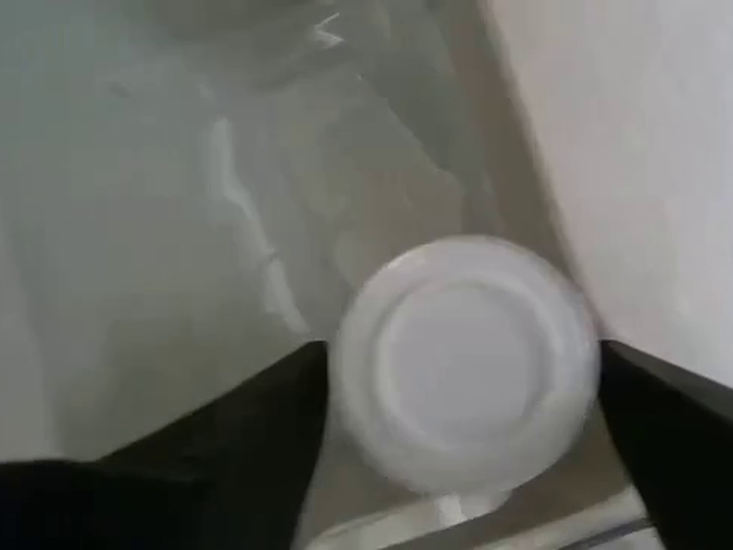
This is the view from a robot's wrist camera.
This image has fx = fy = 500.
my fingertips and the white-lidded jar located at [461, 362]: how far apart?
~0.7 inches

